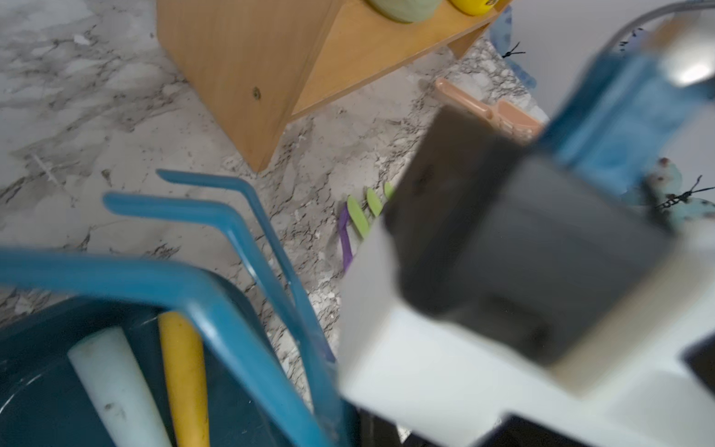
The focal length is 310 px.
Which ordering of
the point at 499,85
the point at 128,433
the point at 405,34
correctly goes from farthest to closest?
the point at 499,85 → the point at 405,34 → the point at 128,433

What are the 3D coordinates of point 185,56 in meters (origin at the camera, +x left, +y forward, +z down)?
(0.147, 0.261, -0.133)

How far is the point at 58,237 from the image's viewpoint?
20.7 cm

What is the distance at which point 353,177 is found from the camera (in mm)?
329

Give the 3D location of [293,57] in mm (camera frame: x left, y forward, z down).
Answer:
(39, 186, -94)

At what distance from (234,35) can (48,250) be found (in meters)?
0.185

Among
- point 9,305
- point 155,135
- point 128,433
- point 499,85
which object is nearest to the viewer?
point 128,433

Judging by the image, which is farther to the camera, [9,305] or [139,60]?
[139,60]

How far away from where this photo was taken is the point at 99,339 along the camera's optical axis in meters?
0.168

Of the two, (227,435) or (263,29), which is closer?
(263,29)

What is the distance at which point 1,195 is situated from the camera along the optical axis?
20.1cm

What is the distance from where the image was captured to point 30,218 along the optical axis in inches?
8.03

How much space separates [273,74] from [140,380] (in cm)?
19.3

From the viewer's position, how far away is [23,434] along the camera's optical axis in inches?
6.72

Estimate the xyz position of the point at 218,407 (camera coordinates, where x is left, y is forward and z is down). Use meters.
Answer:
(0.098, 0.216, 0.122)

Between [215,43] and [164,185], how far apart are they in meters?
0.110

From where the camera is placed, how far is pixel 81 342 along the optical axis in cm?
16.7

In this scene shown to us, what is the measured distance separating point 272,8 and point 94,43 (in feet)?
0.624

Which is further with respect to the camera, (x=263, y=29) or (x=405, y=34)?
(x=405, y=34)

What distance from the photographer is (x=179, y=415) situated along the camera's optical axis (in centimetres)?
18.9

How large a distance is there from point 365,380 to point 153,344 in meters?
0.207

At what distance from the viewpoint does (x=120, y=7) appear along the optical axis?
275 mm

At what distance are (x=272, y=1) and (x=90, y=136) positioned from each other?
177 mm
